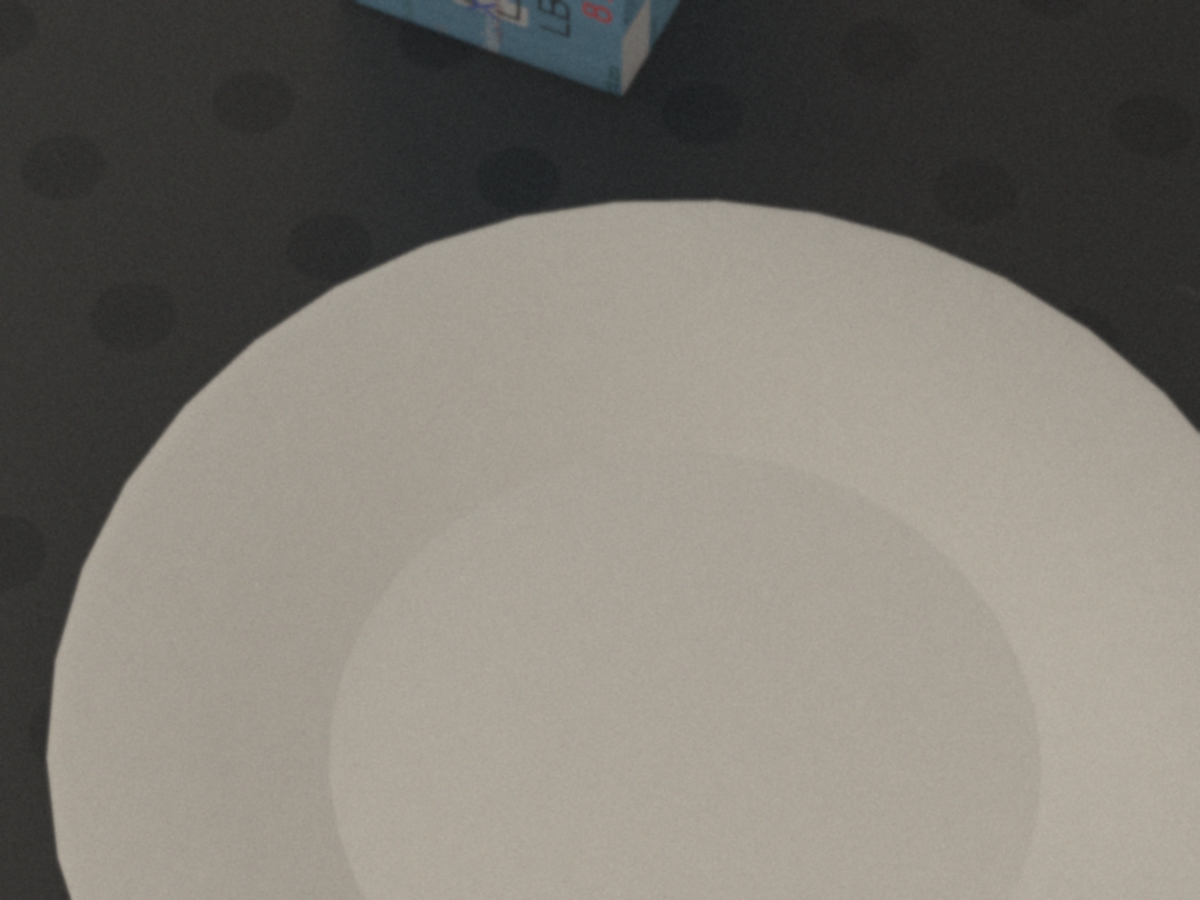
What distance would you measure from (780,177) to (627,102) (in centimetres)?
3.6

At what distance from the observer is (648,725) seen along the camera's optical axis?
56.2 cm

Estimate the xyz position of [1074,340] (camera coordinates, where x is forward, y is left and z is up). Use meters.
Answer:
(0.589, -0.089, 0.020)

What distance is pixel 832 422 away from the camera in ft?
1.949

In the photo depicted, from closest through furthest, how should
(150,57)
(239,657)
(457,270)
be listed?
(239,657), (457,270), (150,57)

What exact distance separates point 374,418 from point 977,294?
11.6 cm

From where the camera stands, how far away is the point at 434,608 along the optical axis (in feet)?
1.887

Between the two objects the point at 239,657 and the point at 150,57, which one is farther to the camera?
the point at 150,57

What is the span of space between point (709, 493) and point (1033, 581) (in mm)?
62

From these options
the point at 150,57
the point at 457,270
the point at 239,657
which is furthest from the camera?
the point at 150,57

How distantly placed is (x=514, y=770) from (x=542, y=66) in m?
0.165

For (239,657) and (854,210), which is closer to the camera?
(239,657)

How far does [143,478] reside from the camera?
1.873ft

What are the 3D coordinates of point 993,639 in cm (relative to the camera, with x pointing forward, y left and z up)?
(57.2, -7.1, -3.4)

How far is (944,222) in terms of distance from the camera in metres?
0.631

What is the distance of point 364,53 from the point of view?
0.655 meters

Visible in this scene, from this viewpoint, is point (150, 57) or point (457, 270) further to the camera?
point (150, 57)

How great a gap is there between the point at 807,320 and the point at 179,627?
133 mm

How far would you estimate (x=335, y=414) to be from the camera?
23.09 inches

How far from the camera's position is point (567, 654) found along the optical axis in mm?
570

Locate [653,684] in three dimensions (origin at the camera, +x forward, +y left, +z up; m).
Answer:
(0.566, -0.010, -0.042)

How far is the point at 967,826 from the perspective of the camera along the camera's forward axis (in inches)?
21.68
